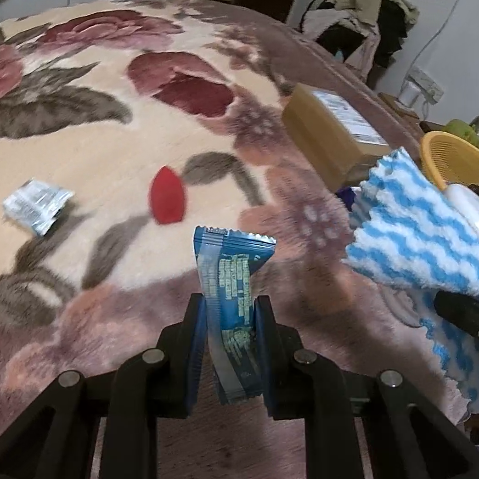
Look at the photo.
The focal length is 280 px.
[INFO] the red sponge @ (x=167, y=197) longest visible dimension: 0.060 m.
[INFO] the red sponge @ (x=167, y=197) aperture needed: 0.038 m.
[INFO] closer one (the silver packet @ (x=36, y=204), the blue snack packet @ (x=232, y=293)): The blue snack packet.
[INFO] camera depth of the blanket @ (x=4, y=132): 0.319 m.
